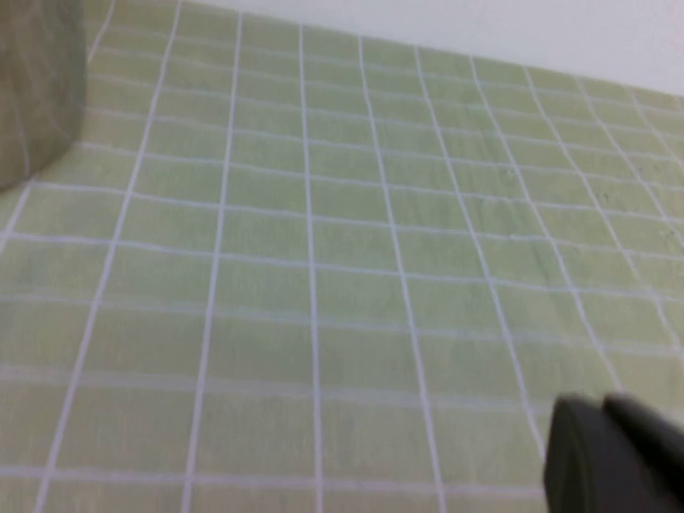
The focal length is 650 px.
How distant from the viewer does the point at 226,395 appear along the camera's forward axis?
272 millimetres

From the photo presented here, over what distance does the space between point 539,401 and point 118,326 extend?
197mm

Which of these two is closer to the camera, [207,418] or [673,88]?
[207,418]

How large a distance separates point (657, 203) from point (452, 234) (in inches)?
7.02

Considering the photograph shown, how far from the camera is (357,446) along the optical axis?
0.270m

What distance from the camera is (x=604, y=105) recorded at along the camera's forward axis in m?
0.560

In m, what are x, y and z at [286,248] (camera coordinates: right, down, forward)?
(-0.028, -0.012, 0.346)

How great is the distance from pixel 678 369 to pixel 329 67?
31.9 cm

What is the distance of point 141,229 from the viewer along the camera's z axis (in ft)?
1.084

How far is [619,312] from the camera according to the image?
14.55 inches

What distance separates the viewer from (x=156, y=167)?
368mm

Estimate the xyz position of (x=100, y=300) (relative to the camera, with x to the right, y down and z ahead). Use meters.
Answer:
(-0.107, 0.014, 0.293)

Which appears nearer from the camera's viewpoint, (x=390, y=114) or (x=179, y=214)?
(x=179, y=214)

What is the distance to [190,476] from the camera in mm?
244

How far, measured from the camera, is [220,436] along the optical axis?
25.8cm

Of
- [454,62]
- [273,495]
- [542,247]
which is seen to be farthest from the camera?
[454,62]

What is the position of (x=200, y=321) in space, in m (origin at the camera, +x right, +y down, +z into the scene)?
(-0.064, 0.023, 0.297)

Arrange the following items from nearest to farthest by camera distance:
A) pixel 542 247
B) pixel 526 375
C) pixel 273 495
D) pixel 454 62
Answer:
pixel 273 495, pixel 526 375, pixel 542 247, pixel 454 62

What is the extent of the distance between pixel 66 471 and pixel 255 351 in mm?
91

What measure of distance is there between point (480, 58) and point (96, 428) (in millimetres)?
460

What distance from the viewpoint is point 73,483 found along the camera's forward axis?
9.16 inches

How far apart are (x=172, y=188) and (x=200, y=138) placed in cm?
5.3
